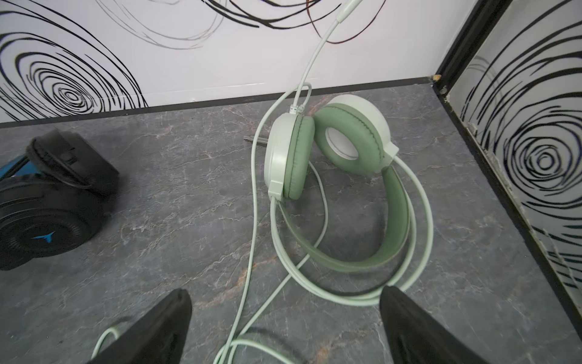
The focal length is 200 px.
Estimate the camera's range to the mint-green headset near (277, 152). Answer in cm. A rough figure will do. 22 centimetres
